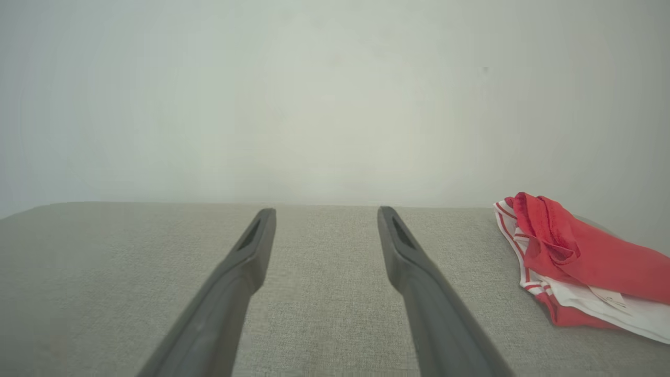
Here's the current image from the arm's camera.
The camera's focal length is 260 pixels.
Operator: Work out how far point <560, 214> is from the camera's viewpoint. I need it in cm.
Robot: 25.9 centimetres or so.
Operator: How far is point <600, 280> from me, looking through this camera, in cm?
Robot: Around 20.7 centimetres.
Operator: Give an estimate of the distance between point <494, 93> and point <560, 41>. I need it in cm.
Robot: Just about 11.9 centimetres.
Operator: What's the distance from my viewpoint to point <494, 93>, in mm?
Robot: That's 410 millimetres.
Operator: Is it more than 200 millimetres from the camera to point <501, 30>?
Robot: Yes
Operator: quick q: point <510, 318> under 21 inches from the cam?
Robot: Yes
